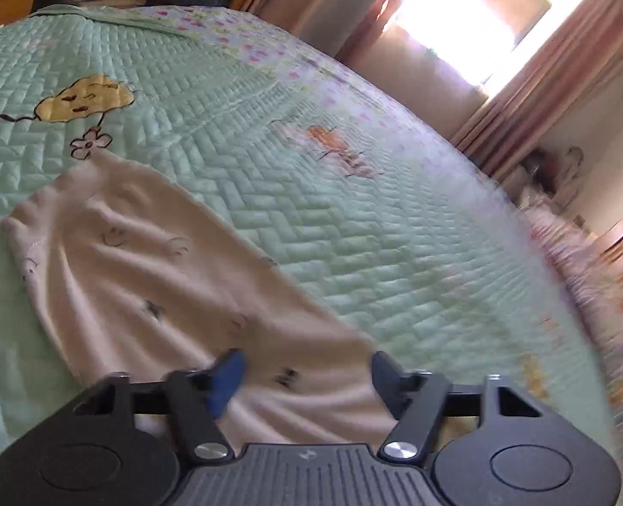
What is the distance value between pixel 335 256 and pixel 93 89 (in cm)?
29.5

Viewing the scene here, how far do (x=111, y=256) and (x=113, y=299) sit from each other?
0.027 meters

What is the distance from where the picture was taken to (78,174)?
16.3 centimetres

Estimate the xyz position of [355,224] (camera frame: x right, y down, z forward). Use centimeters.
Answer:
(4.5, -3.0, 33.0)

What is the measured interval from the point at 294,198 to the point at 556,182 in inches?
93.38

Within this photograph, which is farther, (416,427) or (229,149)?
(229,149)

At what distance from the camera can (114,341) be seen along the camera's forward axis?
0.118m

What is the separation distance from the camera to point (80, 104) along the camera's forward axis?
21.4 centimetres

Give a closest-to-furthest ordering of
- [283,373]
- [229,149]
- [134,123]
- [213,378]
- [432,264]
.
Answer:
[213,378], [283,373], [134,123], [229,149], [432,264]

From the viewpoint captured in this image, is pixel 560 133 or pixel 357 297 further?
pixel 560 133

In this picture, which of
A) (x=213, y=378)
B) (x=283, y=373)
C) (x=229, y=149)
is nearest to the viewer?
(x=213, y=378)

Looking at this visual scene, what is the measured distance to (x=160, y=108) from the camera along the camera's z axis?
0.279 m

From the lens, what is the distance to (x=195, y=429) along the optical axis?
0.064 metres

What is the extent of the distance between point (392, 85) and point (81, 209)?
212.3 cm

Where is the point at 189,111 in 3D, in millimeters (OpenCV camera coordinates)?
(-129, -154, 306)

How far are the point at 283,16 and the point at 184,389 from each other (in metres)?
2.028

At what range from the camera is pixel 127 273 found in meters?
0.145

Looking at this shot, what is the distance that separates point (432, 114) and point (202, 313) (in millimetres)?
2225

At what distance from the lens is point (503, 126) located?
1.817 m

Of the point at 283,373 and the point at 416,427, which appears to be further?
the point at 283,373

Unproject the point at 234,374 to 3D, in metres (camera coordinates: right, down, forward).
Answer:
(-0.028, 0.044, 0.110)

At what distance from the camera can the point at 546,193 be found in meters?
1.820

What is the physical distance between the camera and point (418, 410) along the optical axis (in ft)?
0.241
